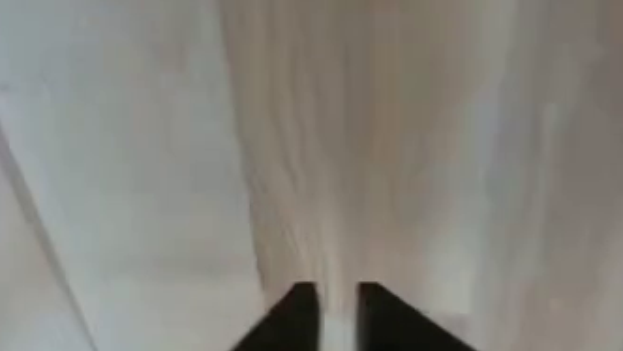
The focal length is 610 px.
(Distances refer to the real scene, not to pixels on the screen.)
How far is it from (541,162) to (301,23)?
47 mm

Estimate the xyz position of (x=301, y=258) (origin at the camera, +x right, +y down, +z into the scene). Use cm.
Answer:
(-0.2, 1.6, 11.8)

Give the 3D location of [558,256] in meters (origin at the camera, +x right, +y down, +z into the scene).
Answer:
(0.046, 0.015, 0.116)

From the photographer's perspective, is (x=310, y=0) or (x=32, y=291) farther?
(x=32, y=291)

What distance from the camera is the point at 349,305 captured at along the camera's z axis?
0.413ft

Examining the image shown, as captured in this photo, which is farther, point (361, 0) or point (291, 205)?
point (291, 205)

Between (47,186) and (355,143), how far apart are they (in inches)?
2.26

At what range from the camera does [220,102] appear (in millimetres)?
99

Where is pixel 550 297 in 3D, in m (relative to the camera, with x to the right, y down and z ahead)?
(0.048, 0.024, 0.123)

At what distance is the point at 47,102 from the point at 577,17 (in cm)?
8.4

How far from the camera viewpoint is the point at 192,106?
99 mm

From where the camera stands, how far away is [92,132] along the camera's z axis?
103 millimetres

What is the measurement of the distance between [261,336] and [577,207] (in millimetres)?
63

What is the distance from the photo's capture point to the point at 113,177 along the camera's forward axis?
10.9 cm

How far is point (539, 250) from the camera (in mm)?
116

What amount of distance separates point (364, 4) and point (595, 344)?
89 mm

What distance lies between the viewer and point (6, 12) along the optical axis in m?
0.092

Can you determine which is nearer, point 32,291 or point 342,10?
point 342,10

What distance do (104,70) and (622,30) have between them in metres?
0.078

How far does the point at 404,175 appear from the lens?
0.106 meters

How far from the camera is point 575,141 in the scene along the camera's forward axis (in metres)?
0.102
